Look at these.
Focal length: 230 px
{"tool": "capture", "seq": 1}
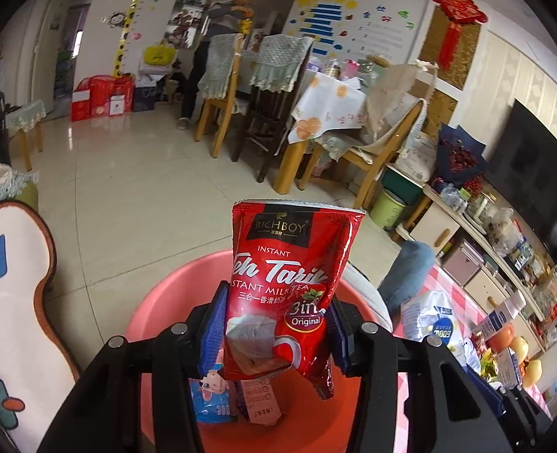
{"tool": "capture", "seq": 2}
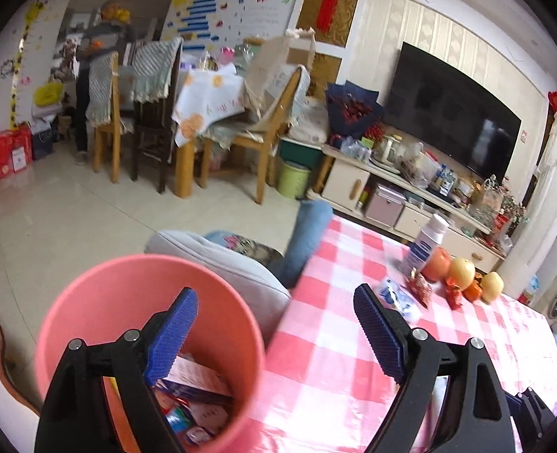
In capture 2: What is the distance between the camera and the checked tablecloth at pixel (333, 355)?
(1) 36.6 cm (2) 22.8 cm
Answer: (2)
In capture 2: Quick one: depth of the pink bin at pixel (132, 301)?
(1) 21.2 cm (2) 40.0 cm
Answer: (1)
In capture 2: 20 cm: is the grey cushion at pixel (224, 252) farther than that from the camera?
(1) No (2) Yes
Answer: (2)
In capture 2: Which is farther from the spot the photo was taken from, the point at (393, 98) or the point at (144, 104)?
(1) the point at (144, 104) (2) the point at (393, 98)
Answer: (2)
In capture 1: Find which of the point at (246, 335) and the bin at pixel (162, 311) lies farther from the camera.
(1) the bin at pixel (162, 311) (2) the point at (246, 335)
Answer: (1)
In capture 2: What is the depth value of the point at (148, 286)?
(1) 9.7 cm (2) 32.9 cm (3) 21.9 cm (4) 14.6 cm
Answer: (3)
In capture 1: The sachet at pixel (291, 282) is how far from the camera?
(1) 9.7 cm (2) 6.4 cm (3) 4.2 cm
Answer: (1)
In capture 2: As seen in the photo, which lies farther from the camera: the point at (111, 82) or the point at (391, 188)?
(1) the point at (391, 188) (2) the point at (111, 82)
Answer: (1)
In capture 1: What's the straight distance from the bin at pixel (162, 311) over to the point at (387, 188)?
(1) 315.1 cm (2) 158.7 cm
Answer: (2)
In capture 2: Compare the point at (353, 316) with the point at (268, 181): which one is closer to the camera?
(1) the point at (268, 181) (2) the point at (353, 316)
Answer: (2)
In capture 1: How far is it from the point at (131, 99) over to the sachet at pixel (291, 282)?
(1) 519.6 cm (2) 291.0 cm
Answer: (2)
